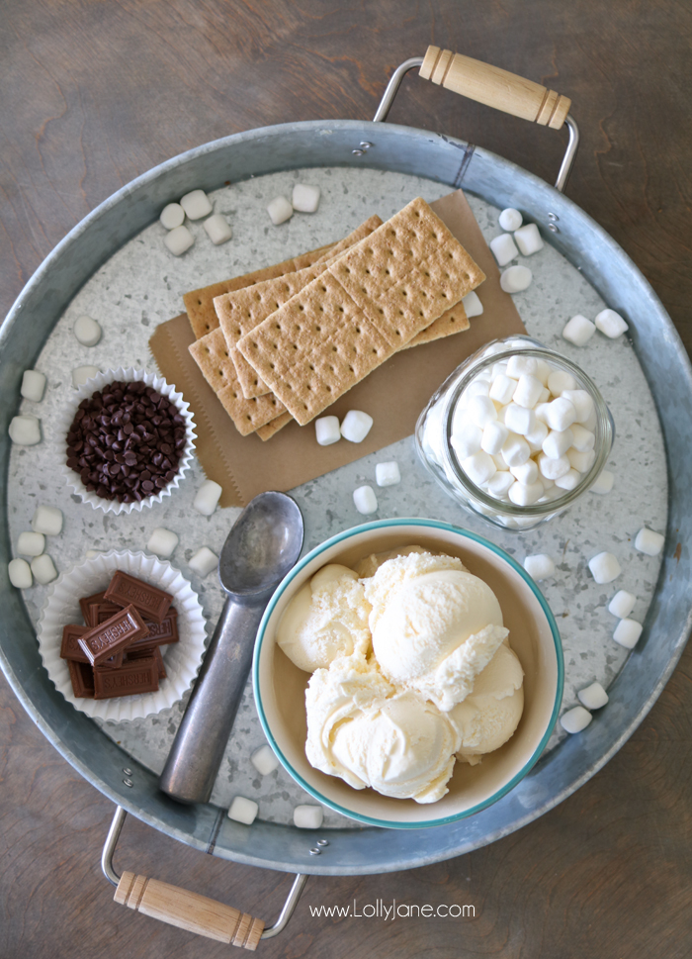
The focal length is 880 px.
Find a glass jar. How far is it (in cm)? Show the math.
Location: (453, 413)
Opposite edges: (433, 397), (591, 484)
Apparent size = sqrt((591 - 433)**2 + (484 - 397)**2) = 180 px
Physical size ~ 8.9 cm
Distance = focal length * physical size / apparent size = 880 * 8.9 / 180 = 43.5 cm
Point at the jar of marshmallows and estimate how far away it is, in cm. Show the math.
Location: (516, 432)
Opposite edges: (419, 452), (609, 415)
Apparent size = sqrt((609 - 419)**2 + (452 - 415)**2) = 194 px
Physical size ~ 9.3 cm
Distance = focal length * physical size / apparent size = 880 * 9.3 / 194 = 42.2 cm
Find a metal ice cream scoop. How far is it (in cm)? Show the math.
Location: (233, 640)
Opposite edges: (180, 801), (278, 495)
Apparent size = sqrt((278 - 180)**2 + (801 - 495)**2) = 321 px
Physical size ~ 17.2 cm
Distance = focal length * physical size / apparent size = 880 * 17.2 / 321 = 47.2 cm
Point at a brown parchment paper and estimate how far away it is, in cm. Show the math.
Location: (369, 395)
Opposite edges: (200, 457), (511, 300)
Apparent size = sqrt((511 - 200)**2 + (457 - 300)**2) = 348 px
Physical size ~ 19.5 cm
Distance = focal length * physical size / apparent size = 880 * 19.5 / 348 = 49.3 cm
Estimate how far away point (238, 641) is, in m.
0.467
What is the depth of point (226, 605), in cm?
48.1
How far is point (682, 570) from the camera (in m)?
0.481
